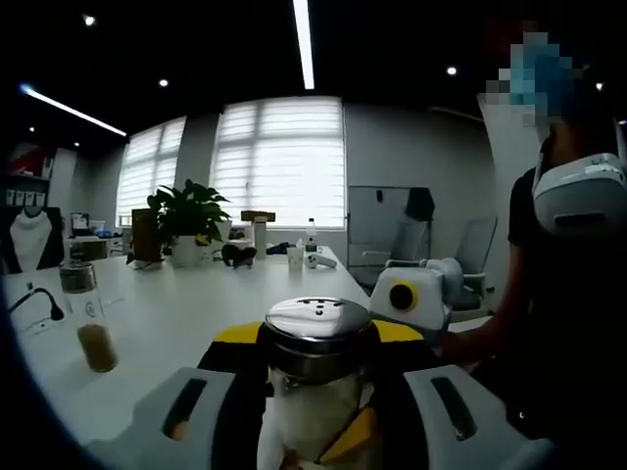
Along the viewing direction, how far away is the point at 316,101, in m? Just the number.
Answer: 2.352
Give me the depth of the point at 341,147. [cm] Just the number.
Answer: 235.3
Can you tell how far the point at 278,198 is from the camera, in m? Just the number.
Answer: 2.381
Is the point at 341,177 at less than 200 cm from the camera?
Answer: no
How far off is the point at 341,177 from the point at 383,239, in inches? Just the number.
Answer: 34.6
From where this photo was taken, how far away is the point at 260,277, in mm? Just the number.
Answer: 647
